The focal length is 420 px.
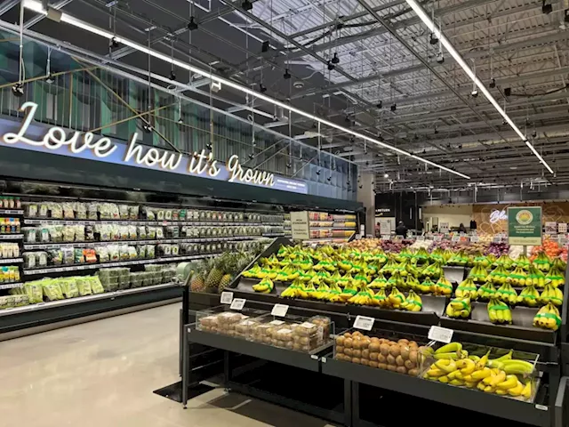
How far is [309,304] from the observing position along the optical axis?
11.6 ft

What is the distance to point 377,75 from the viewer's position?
30.0ft

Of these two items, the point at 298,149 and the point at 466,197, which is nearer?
the point at 298,149

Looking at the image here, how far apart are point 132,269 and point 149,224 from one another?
0.97m

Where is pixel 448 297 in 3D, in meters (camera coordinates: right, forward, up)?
(1.26, 3.18, -0.64)

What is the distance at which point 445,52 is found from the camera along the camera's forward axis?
348 inches

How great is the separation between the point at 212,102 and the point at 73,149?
16.2ft

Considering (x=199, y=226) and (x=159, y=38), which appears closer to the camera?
(x=159, y=38)

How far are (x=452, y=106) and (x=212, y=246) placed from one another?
7926 mm

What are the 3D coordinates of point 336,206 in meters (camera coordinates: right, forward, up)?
(1.83, 14.62, 0.23)

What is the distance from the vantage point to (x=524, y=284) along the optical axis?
3.22 meters

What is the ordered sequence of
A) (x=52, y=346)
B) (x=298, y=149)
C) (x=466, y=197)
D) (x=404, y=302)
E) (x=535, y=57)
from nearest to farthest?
(x=404, y=302), (x=52, y=346), (x=535, y=57), (x=298, y=149), (x=466, y=197)

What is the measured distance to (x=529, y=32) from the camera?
8.19m

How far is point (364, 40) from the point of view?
8.99 meters

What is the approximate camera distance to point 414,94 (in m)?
12.0

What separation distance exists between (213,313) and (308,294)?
2.98 ft

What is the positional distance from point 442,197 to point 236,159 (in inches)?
855

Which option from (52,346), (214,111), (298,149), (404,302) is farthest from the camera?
(298,149)

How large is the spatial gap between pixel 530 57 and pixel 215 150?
802 centimetres

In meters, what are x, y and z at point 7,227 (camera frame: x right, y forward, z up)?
(-4.01, 6.02, -0.20)

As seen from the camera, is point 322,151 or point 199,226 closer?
point 199,226

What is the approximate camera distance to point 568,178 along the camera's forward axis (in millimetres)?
24344

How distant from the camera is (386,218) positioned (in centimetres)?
2611
